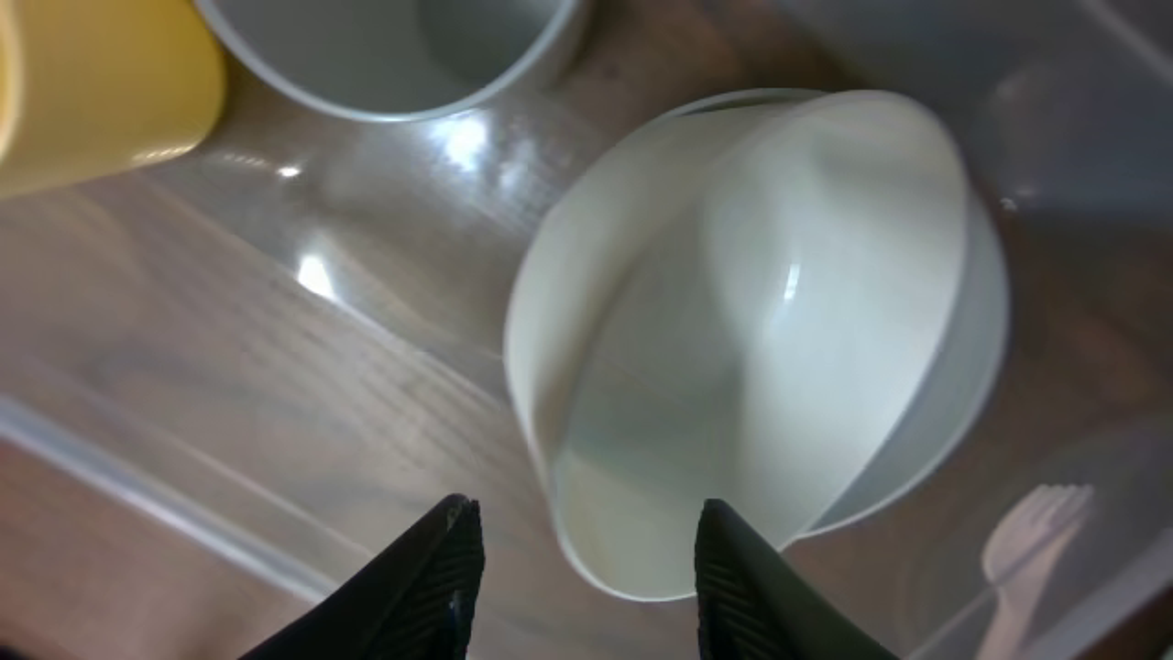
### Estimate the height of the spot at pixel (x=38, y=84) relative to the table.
about 3.1 inches

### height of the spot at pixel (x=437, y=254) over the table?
about 0.0 inches

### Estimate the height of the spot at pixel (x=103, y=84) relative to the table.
about 2.3 inches

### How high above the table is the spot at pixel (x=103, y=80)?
about 2.3 inches

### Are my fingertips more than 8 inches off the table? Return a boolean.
false

